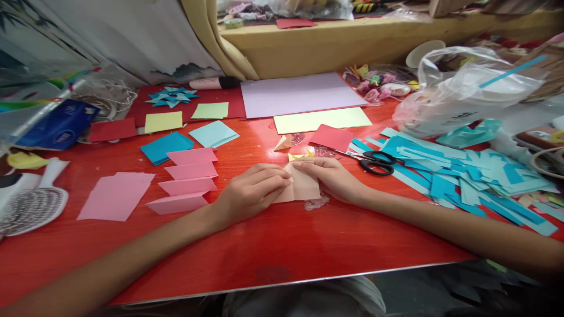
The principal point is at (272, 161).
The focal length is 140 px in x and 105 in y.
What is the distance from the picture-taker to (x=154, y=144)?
292 millimetres

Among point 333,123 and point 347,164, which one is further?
point 333,123

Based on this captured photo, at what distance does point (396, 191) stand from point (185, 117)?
1.545 feet

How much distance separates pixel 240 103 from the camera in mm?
363

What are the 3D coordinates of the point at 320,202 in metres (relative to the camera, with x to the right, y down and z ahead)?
(0.074, 0.083, 0.213)

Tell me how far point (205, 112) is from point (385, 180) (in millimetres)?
424

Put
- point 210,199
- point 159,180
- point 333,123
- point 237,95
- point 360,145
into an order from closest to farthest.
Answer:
point 210,199 → point 159,180 → point 360,145 → point 333,123 → point 237,95

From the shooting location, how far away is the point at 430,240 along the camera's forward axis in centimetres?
18.2

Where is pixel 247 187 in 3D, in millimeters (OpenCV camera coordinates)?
(-26, 36, 152)

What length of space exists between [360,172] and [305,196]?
4.72 inches

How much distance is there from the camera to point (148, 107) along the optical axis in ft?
1.140

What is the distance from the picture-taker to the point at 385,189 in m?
0.225

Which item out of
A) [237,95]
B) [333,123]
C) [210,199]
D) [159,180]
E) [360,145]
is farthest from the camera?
[237,95]

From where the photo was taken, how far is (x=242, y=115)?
0.339m

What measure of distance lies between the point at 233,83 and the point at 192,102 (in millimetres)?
145

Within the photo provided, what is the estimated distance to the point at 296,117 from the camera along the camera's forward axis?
1.072 feet

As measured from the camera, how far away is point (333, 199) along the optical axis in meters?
0.214

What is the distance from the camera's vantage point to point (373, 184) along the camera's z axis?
0.229m

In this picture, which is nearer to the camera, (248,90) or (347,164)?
(347,164)

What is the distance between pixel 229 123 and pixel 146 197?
245 millimetres

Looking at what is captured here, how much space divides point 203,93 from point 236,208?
1.428 feet

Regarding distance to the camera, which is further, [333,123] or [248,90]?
[248,90]

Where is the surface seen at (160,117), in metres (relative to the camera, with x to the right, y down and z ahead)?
(-0.265, -0.141, 0.333)
